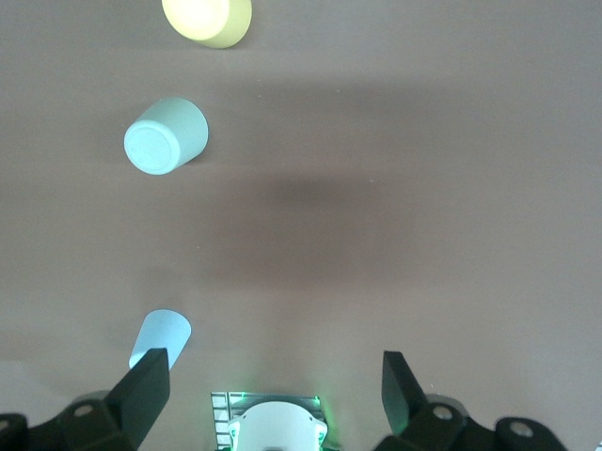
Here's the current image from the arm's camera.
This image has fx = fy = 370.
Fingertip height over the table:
32.2 centimeters.
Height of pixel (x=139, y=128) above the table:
8.2 centimeters.
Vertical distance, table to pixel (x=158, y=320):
2.2 centimeters.
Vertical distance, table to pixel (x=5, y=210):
0.0 centimeters.
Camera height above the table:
44.0 centimeters.
